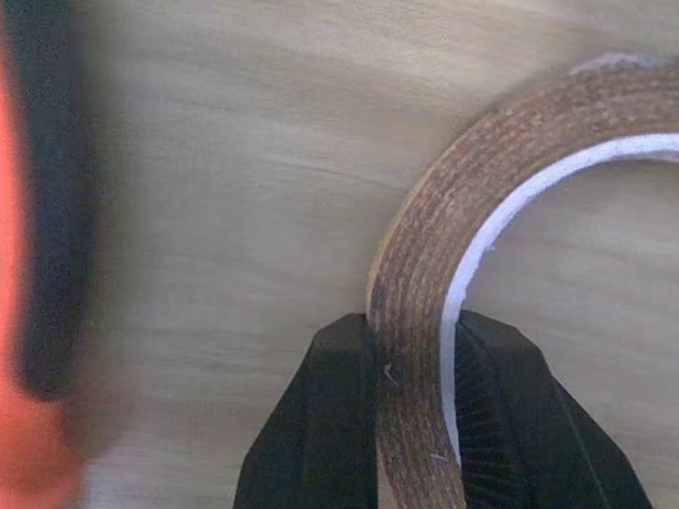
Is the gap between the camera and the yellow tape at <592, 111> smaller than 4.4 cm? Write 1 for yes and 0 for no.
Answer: 0
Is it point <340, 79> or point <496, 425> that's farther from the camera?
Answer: point <340, 79>
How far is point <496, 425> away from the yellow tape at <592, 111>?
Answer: 5.6 cm
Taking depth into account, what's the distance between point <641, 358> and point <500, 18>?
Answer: 6.6 cm
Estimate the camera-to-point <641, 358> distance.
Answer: 10.6 cm
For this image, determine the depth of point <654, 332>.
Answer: 10.6 cm
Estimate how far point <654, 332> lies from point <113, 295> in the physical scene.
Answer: 9.7 cm
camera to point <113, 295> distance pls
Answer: 9.8 cm
